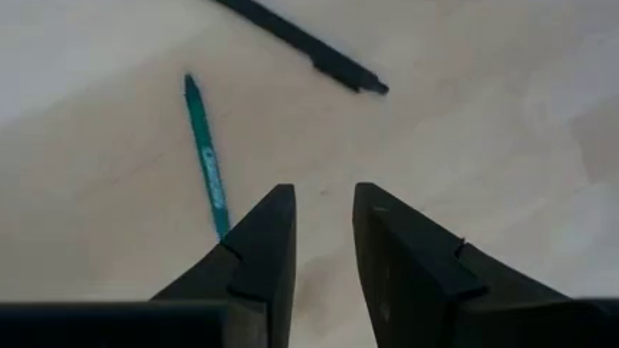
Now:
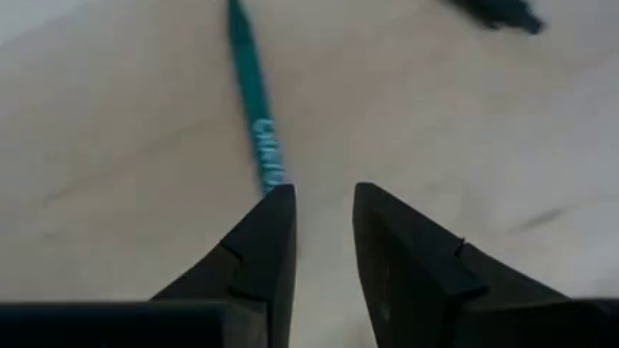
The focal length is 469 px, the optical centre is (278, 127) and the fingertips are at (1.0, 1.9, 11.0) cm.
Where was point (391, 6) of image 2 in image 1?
[287, 79]
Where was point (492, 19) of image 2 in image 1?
[355, 86]
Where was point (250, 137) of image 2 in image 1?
[199, 159]
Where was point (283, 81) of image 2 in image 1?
[220, 126]
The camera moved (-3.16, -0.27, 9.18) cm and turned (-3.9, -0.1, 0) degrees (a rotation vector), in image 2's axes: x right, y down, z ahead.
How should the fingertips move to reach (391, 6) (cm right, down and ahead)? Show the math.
In image 1: (287, 79)
Lens distortion: small
Corrected for the turn = (287, 79) rotated by (3.9, 0.1, 0) degrees = (288, 46)
Disparity in x = 288 - 391 = -103 px
Pixels from centre = 288 - 278 = 10 px
Depth = (focal length * move right - pixels from centre * move ahead) / disparity = (469 * (-3.16) - 10 * 9.18) / (-103) = (-1482.04 - 91.8) / (-103) = -1573.84 / (-103) = 15.3 cm
Right of the camera = (x - centre x) * depth / focal length = (391 - 278) * 15.3 / 469 = 3.7 cm
Down from the camera = (y - centre y) * depth / focal length = (6 - 127) * 15.3 / 469 = -3.9 cm
From the fingertips = (right, down, depth) - fingertips = (3.7, -3.9, 15.3) - (1.0, 1.9, 11.0) = (2.7, -5.8, 4.3) cm
Would closing now pinch that exact spot? no
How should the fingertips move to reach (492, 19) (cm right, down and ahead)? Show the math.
In image 1: (355, 86)
Lens distortion: small
Corrected for the turn = (355, 86) rotated by (3.9, 0.1, 0) degrees = (356, 54)
Disparity in x = 356 - 492 = -136 px
Pixels from centre = 356 - 278 = 78 px
Depth = (focal length * move right - pixels from centre * move ahead) / disparity = (469 * (-3.16) - 78 * 9.18) / (-136) = (-1482.04 - 716.04) / (-136) = -2198.08 / (-136) = 16.2 cm
Right of the camera = (x - centre x) * depth / focal length = (492 - 278) * 16.2 / 469 = 7.4 cm
Down from the camera = (y - centre y) * depth / focal length = (19 - 127) * 16.2 / 469 = -3.7 cm
From the fingertips = (right, down, depth) - fingertips = (7.4, -3.7, 16.2) - (1.0, 1.9, 11.0) = (6.4, -5.6, 5.2) cm
Would closing now pinch that exact spot? no
